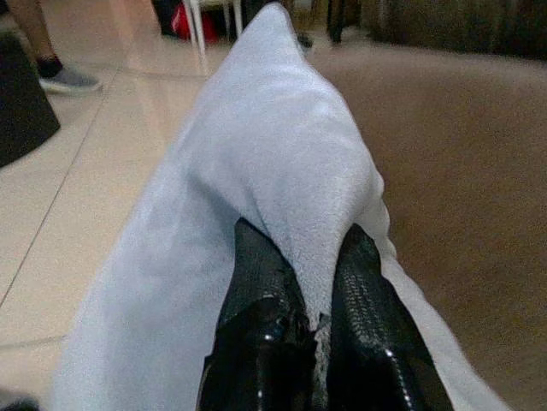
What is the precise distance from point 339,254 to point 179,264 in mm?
71

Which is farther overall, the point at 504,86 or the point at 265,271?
the point at 504,86

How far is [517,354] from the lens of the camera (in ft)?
0.608

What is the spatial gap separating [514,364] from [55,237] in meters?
0.932

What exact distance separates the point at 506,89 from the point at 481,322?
0.304 meters

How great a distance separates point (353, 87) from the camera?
400 mm

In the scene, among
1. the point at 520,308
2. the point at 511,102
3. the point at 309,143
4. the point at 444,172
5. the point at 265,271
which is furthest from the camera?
the point at 511,102

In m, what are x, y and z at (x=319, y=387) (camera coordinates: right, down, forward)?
(0.008, 0.032, 0.061)

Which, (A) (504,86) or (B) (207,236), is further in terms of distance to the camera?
(A) (504,86)

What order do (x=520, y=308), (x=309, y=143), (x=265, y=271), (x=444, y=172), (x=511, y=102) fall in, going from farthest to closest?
(x=511, y=102)
(x=444, y=172)
(x=520, y=308)
(x=309, y=143)
(x=265, y=271)

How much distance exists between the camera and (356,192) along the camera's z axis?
0.241ft

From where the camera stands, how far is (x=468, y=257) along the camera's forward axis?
224 millimetres

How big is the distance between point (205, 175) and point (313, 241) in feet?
0.205

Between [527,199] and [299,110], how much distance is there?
0.771 feet

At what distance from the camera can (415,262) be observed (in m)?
0.227

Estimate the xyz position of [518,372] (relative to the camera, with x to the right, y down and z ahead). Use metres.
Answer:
(0.127, 0.088, 0.180)

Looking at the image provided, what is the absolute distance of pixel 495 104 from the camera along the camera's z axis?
0.354m

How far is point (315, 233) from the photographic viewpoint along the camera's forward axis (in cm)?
6.7

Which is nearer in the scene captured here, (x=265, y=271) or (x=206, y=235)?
(x=265, y=271)

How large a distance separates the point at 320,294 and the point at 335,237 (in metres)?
0.011

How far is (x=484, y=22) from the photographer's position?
546 mm

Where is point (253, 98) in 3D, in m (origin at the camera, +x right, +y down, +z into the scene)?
(-0.008, -0.041, 0.134)

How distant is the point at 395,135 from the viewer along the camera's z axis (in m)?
0.320
